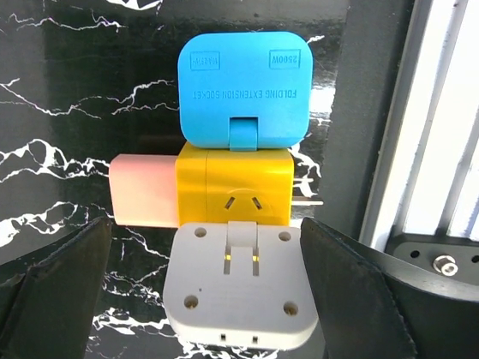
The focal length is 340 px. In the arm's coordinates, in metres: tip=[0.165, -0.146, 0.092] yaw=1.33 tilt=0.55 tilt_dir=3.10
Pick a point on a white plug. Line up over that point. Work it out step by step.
White plug: pixel (237, 290)
Going straight down, the gripper lands at: (205, 222)
Gap right in the picture ≈ 0.016 m
Gap up in the picture ≈ -0.015 m
Picture right, in the arm's axes = (cos(yaw), sin(yaw)) = (cos(1.33), sin(1.33)) = (0.238, 0.971)
Picture up, in the arm's axes = (-sin(yaw), cos(yaw)) = (-0.971, 0.238)
Move = gap right × picture right + gap up × picture up = 0.016 × (0.238, 0.971) + (-0.015) × (-0.971, 0.238) = (0.018, 0.012) m
Goal = tip + move = (0.165, -0.146) + (0.018, 0.012) = (0.183, -0.134) m
Distance to move = √(0.018² + 0.012²) = 0.022 m
Lined up before the move (within 0.02 m)? 0.022 ≥ 0.02, so no
